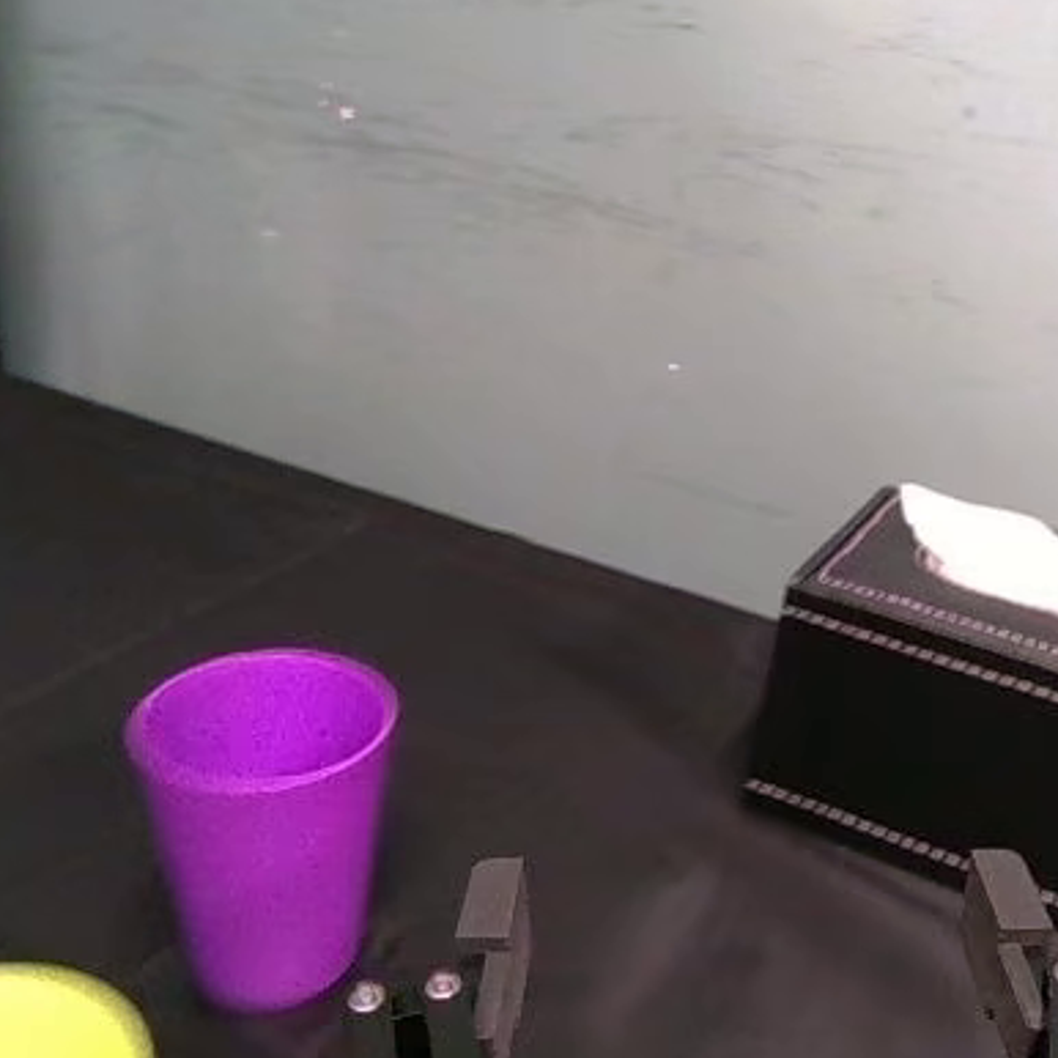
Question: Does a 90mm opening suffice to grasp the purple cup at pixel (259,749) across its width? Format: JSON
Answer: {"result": true}

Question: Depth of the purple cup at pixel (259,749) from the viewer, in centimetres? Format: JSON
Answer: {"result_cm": 31.4}

